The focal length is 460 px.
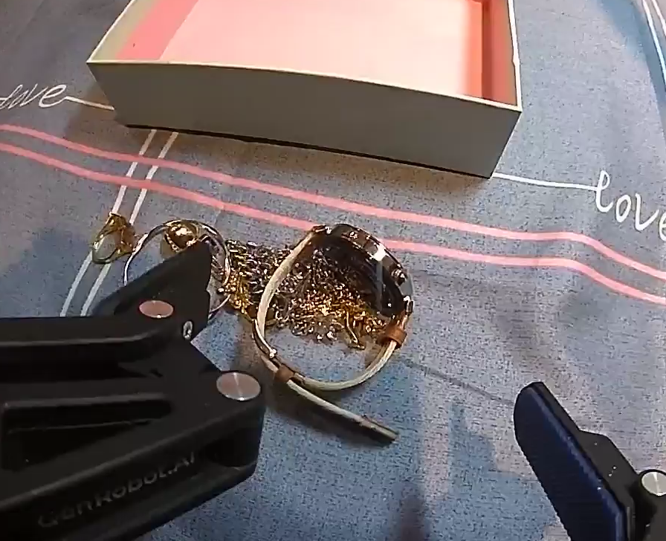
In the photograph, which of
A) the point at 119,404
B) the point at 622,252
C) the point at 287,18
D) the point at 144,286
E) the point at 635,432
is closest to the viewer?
the point at 119,404

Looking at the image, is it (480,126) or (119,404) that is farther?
(480,126)

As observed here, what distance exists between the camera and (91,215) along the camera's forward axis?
20.5cm

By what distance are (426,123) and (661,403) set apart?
16.9 cm

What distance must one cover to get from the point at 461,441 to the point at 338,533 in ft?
0.19

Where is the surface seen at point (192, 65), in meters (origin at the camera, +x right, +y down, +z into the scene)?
(-0.060, -0.087, 0.174)

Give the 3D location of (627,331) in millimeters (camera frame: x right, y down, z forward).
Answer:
(136, 29, 178)

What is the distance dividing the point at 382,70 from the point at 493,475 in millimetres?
207

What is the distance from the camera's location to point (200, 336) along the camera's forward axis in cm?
18.2

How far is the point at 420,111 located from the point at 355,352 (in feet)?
0.33

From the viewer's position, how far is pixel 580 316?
18.0 centimetres

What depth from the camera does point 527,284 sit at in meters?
0.18

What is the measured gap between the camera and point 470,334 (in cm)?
18.0

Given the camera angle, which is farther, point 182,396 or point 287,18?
point 287,18

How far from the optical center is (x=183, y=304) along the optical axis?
10.4 cm

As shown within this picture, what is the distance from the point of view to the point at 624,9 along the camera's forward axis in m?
0.26

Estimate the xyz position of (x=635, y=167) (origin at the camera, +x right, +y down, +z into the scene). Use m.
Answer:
(0.168, -0.056, 0.208)

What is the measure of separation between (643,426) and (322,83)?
0.670 ft

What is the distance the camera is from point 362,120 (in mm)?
189

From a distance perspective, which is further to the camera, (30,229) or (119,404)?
(30,229)

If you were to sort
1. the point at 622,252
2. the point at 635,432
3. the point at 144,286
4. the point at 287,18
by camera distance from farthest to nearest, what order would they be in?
the point at 287,18
the point at 622,252
the point at 635,432
the point at 144,286

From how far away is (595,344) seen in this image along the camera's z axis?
6.91 inches

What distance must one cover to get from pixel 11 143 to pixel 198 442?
25.6cm
